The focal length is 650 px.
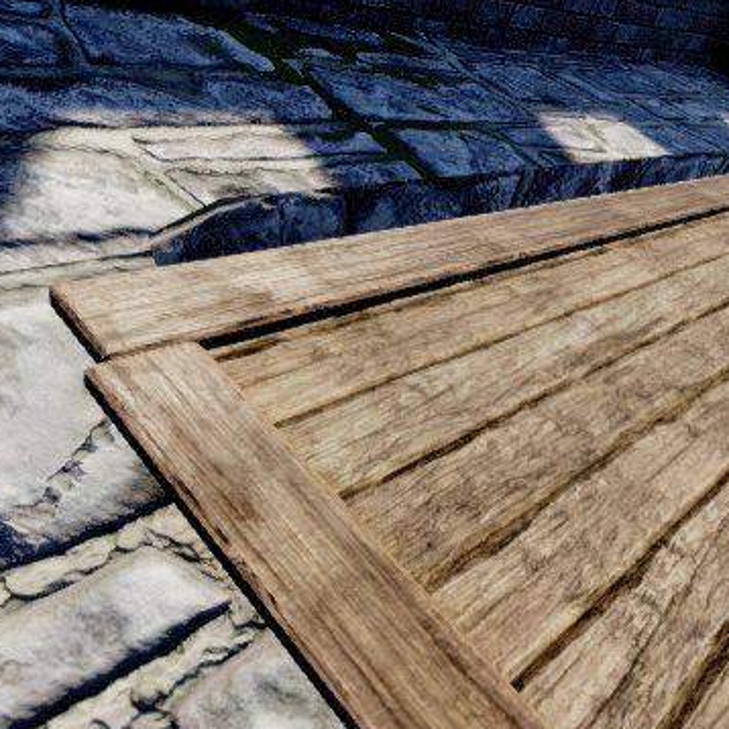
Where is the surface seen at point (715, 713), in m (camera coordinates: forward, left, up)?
(1.00, -0.54, -0.54)

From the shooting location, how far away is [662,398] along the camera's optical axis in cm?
173

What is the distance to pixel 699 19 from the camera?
6.60 m

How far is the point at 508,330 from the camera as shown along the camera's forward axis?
68.3 inches

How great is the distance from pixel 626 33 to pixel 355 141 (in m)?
4.42

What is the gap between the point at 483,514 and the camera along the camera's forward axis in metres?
1.16

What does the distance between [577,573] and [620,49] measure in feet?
19.1

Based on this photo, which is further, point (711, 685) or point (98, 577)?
point (711, 685)

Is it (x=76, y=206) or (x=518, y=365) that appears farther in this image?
(x=518, y=365)

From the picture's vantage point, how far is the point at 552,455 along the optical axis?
1373mm

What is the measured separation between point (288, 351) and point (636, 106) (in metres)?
4.01

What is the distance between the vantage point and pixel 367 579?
0.91 metres

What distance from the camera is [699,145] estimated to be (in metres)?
4.28

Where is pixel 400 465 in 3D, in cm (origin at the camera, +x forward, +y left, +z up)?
(120, -6, -19)

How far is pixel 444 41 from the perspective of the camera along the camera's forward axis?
413cm

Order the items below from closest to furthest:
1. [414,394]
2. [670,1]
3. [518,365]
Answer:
[414,394], [518,365], [670,1]

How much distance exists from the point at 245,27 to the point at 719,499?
2632mm

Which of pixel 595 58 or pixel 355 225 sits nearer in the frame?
pixel 355 225

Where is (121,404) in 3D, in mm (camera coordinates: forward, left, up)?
(998, 389, -66)

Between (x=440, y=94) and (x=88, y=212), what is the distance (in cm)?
218

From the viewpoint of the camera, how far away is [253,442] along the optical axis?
3.40 feet

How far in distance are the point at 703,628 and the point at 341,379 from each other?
779 millimetres

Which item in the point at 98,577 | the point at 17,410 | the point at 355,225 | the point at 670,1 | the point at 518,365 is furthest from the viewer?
the point at 670,1
